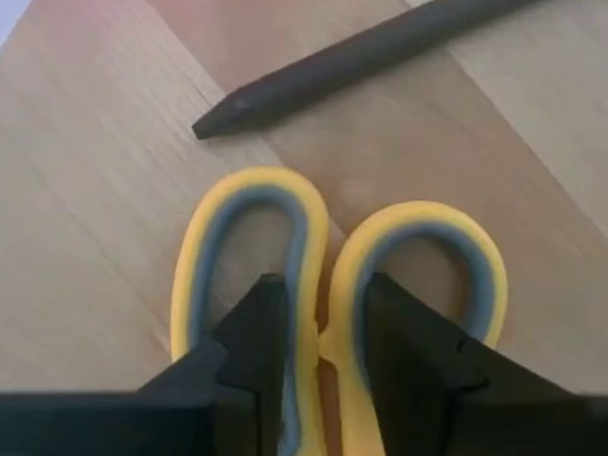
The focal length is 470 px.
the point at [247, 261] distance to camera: 9.9 cm
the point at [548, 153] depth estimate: 10.4 cm
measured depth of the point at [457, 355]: 6.8 cm
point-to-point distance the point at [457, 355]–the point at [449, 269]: 3.6 cm
